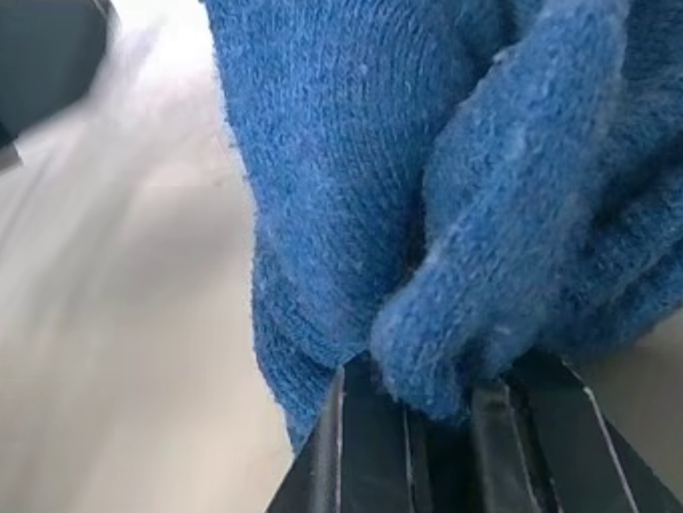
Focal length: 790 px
point (655, 341) or the blue sock at (509, 143) farther away = point (655, 341)
distance camera to point (517, 313) = 7.4 cm
distance from camera to point (425, 315) = 7.0 cm
point-to-point distance point (655, 341)–the blue sock at (509, 143) = 3.8 cm
